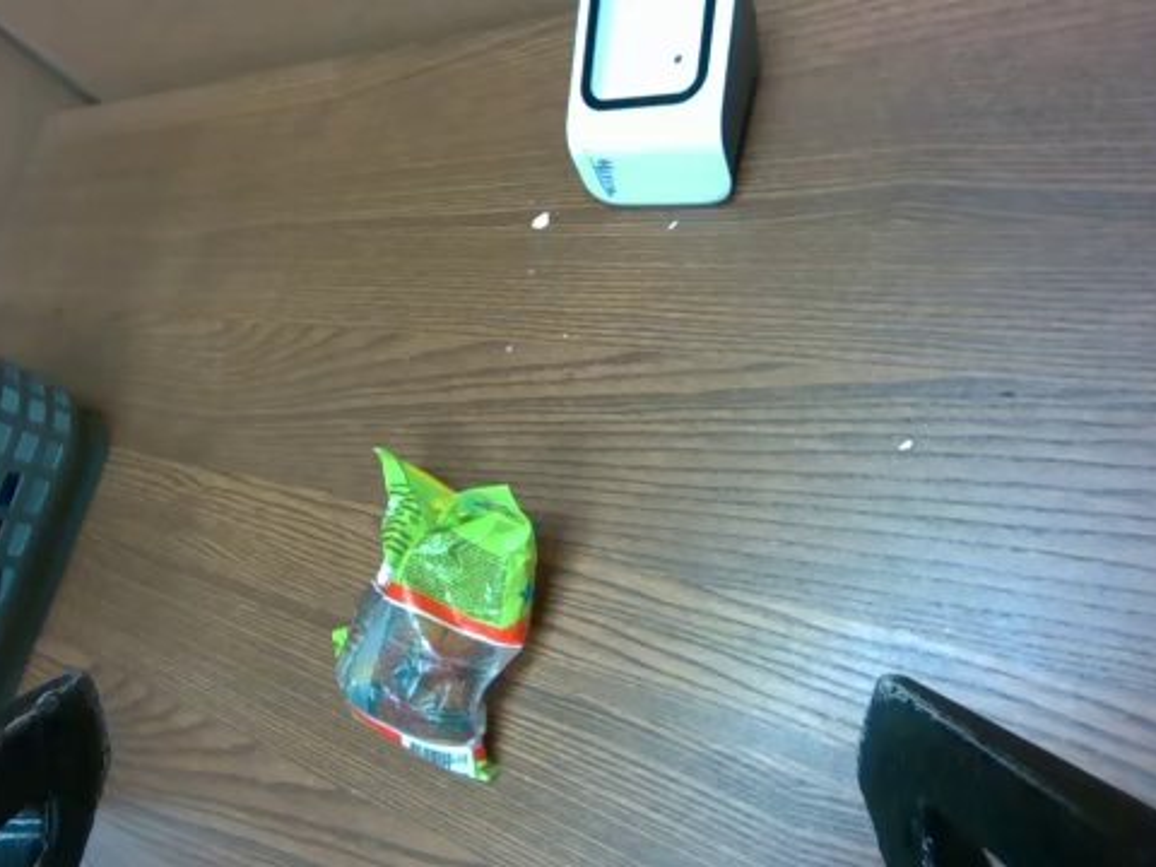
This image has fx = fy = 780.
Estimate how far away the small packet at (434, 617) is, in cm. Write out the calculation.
Actual size ≈ 13.7 cm
Edge pixels: (404, 747), (464, 491)
Apparent size = sqrt((464 - 404)^2 + (747 - 491)^2) = 263 px
Depth = focal length * actual size / apparent size = 780 * 13.7 / 263 = 40.6 cm
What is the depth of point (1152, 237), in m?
0.336
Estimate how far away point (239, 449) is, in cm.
58.8
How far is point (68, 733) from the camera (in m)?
0.086
